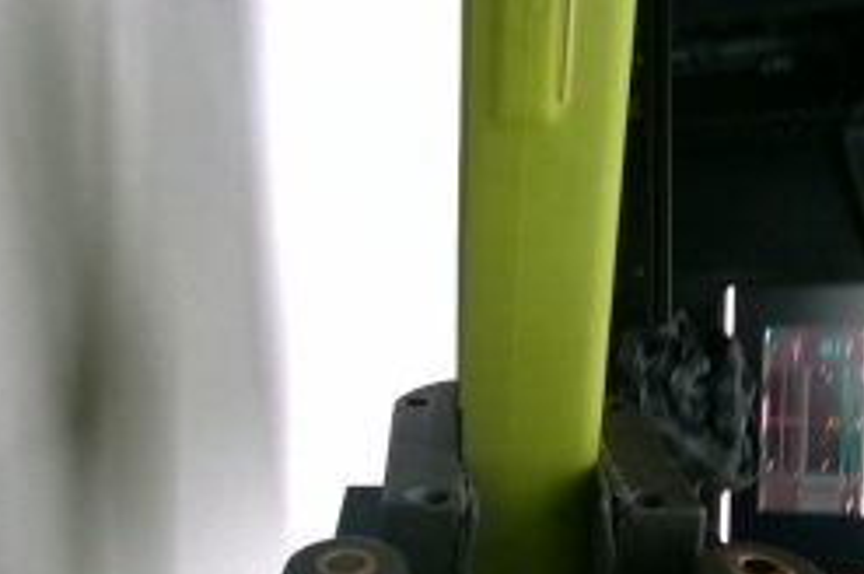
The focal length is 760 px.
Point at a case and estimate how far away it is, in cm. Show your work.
Location: (547, 232)
Edges: (459, 386), (602, 389)
Span in pixels = sqrt((602 - 459)^2 + (389 - 386)^2) = 143 px
Physical span: about 1.5 cm
Distance from the camera = focal length * physical span / span in pixels = 760 * 1.5 / 143 = 8.0 cm
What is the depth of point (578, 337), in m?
0.08
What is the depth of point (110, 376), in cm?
14.0
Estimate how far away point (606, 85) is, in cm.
7.0
